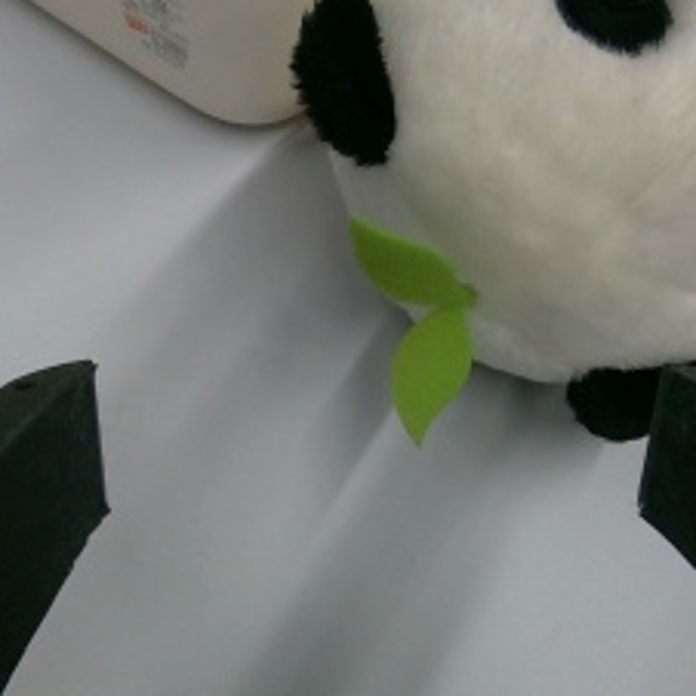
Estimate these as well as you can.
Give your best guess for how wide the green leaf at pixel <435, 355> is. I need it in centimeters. 1.7 centimeters
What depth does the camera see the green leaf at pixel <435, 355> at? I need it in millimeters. 158 millimeters
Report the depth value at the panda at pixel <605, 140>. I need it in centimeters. 12.8 centimeters
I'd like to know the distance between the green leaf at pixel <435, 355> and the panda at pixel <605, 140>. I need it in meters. 0.058 meters
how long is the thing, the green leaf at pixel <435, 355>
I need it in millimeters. 28 millimeters
